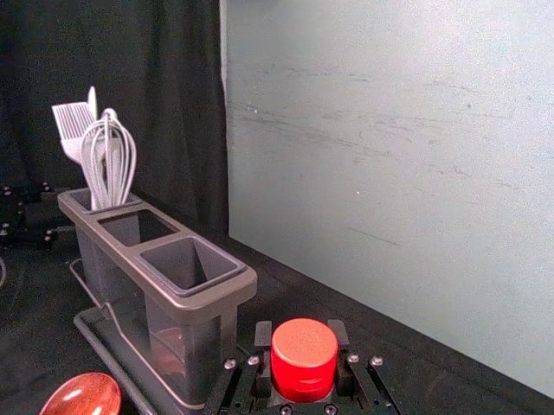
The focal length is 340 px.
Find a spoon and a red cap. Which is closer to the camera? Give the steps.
Spoon: pixel (89, 393), depth ≈ 28.9 cm
Red cap: pixel (305, 345), depth ≈ 13.3 cm
Compare the depths: 13.3 < 28.9
Answer: red cap
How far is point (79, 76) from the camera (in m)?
0.753
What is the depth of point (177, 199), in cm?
99.9
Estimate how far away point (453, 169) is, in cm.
61.6
